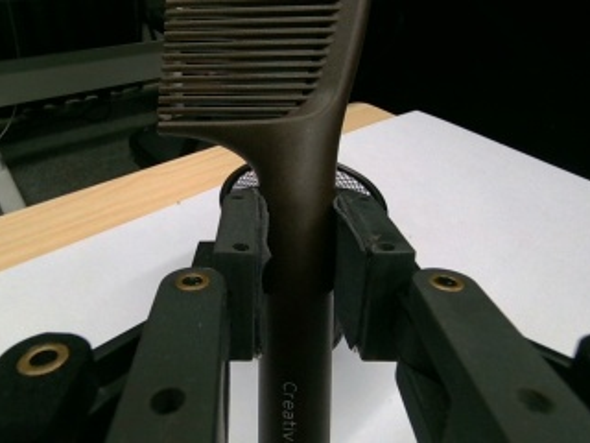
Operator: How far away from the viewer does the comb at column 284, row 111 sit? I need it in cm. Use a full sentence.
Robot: Along the camera's viewing axis, the comb at column 284, row 111 is 10 cm out.
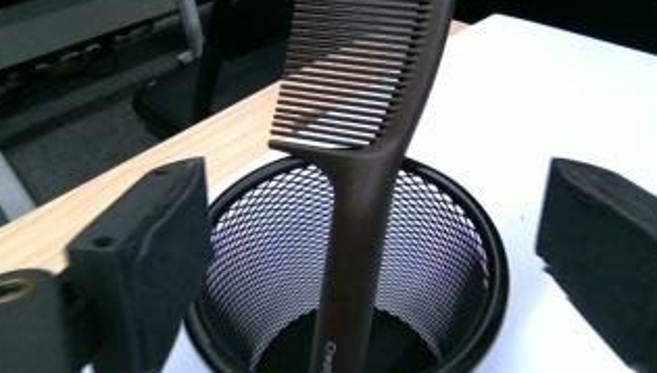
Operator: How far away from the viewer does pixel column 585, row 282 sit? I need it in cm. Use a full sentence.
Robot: Along the camera's viewing axis, pixel column 585, row 282 is 8 cm out.
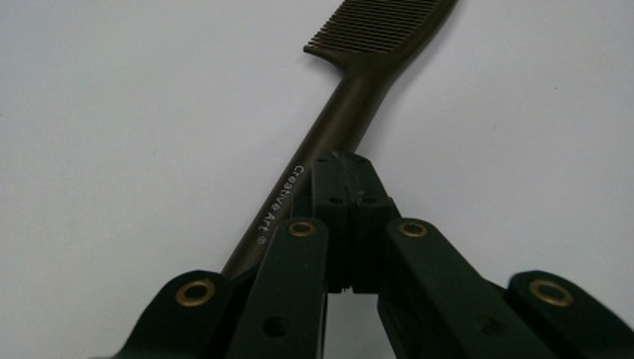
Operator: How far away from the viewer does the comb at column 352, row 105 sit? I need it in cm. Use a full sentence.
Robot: Along the camera's viewing axis, the comb at column 352, row 105 is 11 cm out.
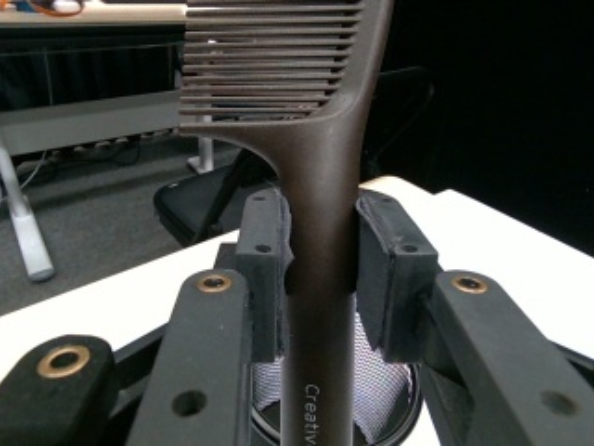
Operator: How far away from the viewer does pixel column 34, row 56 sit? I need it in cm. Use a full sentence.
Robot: Along the camera's viewing axis, pixel column 34, row 56 is 144 cm out.
